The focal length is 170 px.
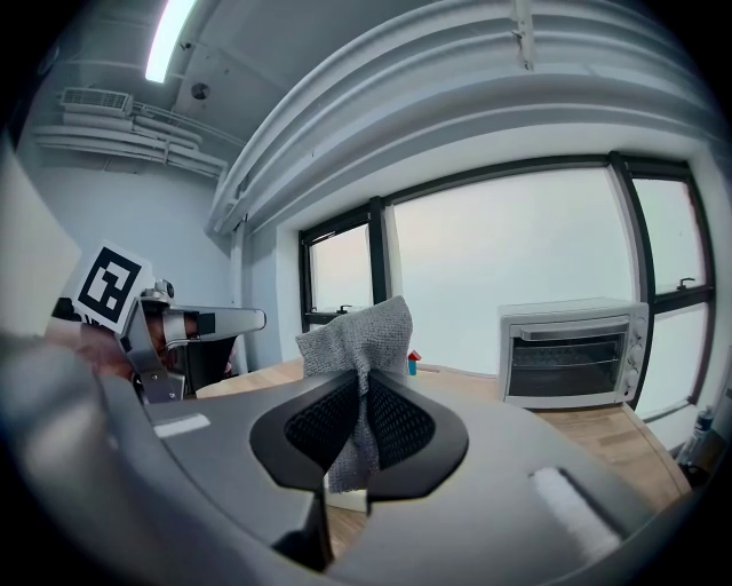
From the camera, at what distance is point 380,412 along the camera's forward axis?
0.09 m

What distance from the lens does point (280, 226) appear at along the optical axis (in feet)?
4.81

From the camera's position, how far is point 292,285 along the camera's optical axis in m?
1.57

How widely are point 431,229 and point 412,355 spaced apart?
80.5cm

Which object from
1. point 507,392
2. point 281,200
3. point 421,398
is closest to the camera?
point 421,398

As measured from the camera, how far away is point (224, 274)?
1.73 meters

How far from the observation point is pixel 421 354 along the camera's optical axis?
1.06m

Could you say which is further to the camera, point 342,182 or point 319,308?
point 319,308

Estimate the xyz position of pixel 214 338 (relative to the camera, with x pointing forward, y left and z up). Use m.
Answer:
(0.125, 0.141, -0.046)

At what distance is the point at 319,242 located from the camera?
158.4cm

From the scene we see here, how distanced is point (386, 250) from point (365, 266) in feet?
0.79

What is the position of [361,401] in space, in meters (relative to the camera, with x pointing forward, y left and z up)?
(0.098, 0.003, -0.072)

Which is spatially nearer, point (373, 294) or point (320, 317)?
point (373, 294)

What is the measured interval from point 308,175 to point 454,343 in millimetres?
1546

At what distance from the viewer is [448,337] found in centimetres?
96.3

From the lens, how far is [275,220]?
1505 millimetres

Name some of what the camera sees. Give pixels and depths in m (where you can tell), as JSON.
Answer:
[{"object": "cloth", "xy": [356, 345], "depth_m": 0.104}, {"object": "oven", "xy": [566, 354]}]

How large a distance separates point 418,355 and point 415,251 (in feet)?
2.36
